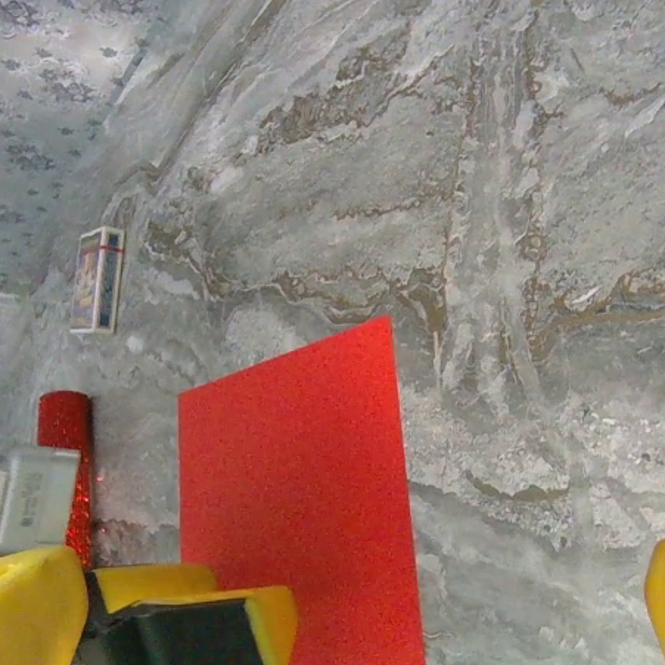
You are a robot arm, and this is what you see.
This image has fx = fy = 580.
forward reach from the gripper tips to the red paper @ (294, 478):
0.165 m
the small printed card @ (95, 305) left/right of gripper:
Left
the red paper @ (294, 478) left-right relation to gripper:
Left
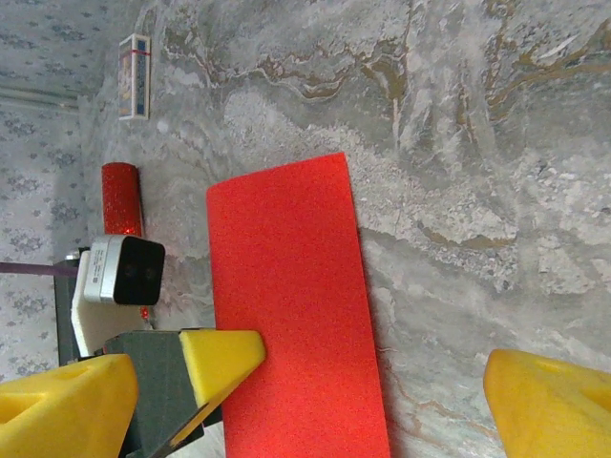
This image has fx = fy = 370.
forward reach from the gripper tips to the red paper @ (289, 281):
0.092 m
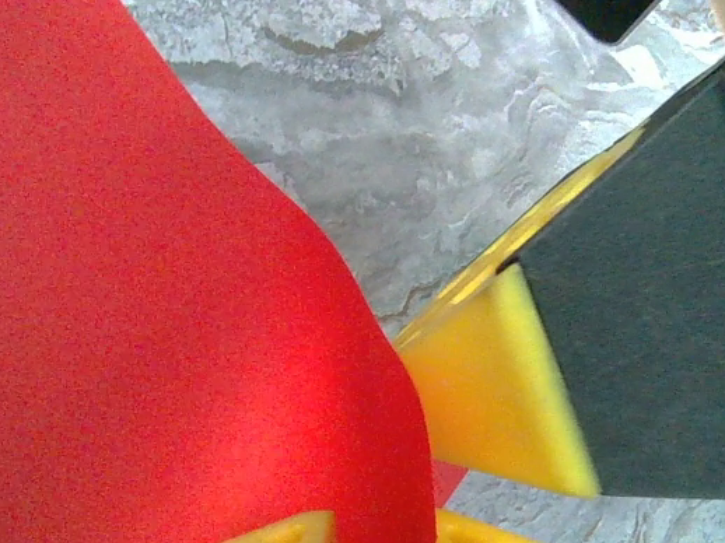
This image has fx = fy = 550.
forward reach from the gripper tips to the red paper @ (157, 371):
0.028 m
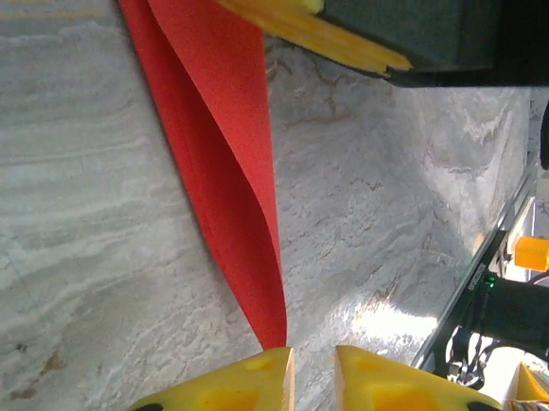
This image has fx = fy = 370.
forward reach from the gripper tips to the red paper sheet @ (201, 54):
0.041 m
